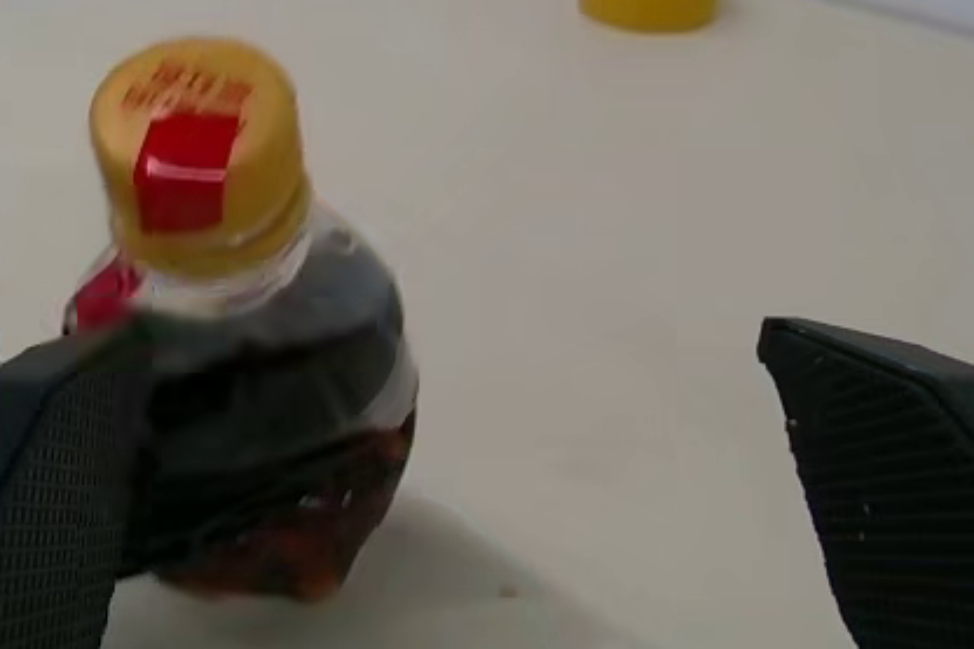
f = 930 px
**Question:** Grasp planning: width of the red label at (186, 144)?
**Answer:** 11 mm

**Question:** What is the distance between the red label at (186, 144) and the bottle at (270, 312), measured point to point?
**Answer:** 37 mm

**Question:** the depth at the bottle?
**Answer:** 147 mm

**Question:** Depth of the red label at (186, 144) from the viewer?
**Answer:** 120 mm

